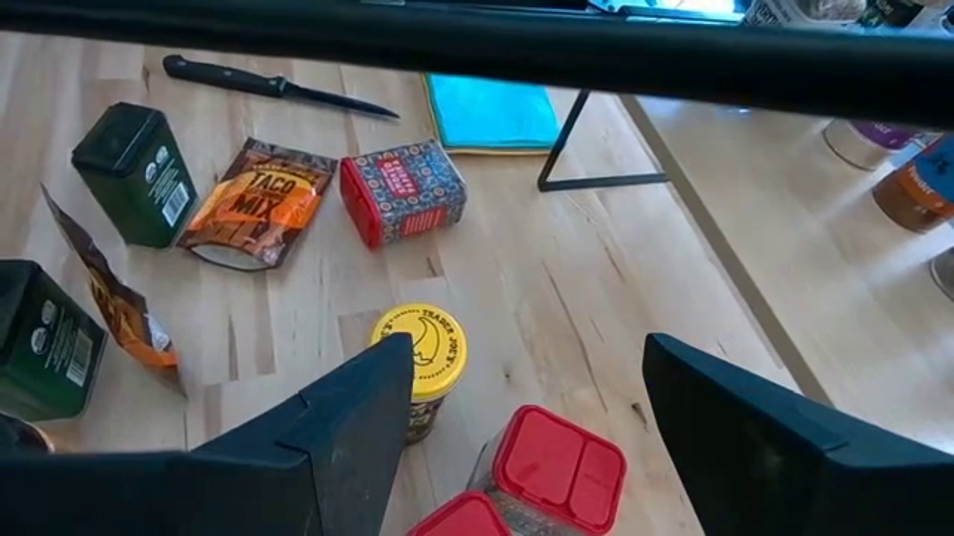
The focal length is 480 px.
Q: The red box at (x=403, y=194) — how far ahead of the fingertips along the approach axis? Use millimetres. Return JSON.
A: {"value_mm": 265}
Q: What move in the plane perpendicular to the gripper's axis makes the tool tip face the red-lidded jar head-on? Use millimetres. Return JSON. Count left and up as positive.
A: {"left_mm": -25, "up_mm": -122}
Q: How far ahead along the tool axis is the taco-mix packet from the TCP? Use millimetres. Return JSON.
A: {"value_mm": 264}
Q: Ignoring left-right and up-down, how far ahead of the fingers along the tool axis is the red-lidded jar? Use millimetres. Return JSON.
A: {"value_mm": 98}
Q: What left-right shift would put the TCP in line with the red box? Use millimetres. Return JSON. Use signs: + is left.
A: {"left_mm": 73}
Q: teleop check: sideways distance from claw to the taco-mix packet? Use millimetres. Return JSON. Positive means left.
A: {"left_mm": 185}
